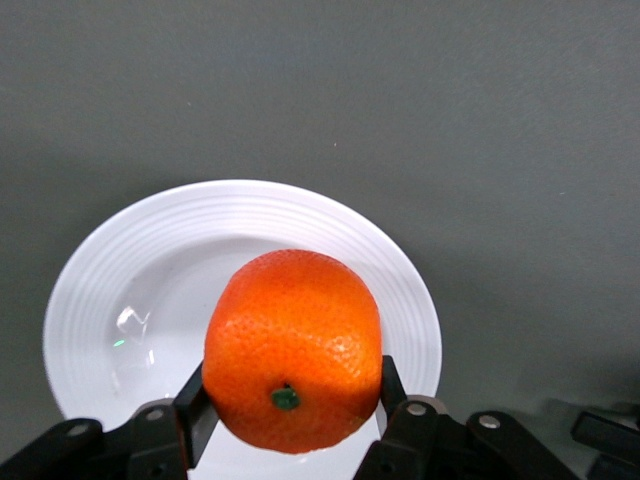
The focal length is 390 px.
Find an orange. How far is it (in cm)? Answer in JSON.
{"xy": [291, 362], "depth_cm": 11.8}
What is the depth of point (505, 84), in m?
0.213
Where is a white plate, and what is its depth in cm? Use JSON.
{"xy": [111, 289], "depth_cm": 21.1}
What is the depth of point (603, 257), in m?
0.249
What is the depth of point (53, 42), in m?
0.197
